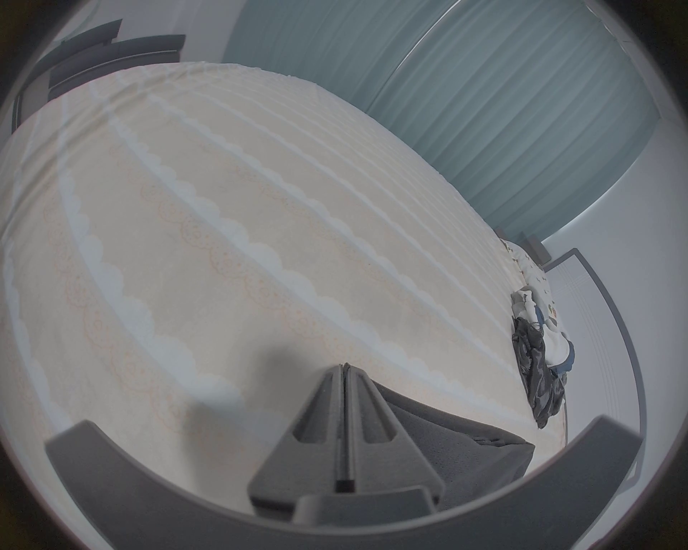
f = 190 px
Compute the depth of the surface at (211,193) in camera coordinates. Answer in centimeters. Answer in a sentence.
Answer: From where the picture was taken, the surface at (211,193) is about 11.6 centimeters away.
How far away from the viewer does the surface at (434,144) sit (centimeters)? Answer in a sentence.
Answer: The estimated depth of the surface at (434,144) from the camera is 103.9 centimeters.
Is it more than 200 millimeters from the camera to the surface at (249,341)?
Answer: No.
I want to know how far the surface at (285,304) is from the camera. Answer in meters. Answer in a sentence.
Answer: The surface at (285,304) sits 0.108 meters from the camera.
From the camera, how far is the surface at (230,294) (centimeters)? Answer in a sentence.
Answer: The surface at (230,294) sits 9.3 centimeters from the camera.
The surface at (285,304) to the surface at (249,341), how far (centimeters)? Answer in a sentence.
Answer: Measured point to point, the surface at (285,304) and the surface at (249,341) are 3.0 centimeters apart.
